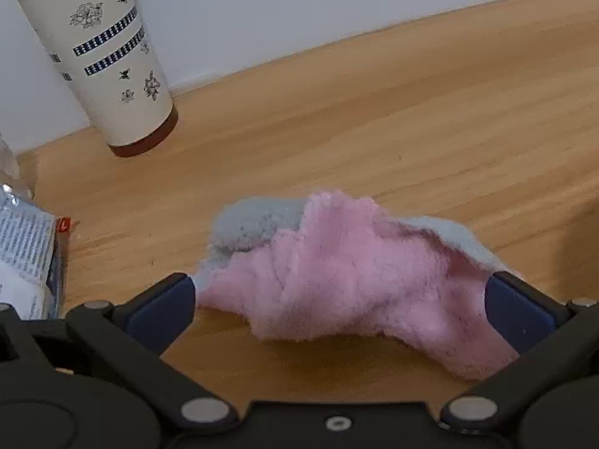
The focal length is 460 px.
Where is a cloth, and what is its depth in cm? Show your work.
Pixel: (321, 265)
Opposite edges: (352, 334), (377, 204)
Size in pixels = sqrt((377 - 352)**2 + (334 - 204)**2) = 132 px
Physical size ~ 5.6 cm
Depth = focal length * physical size / size in pixels = 460 * 5.6 / 132 = 19.5 cm
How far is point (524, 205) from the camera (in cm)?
23.2
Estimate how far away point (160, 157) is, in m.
0.336
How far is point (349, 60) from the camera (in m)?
0.374
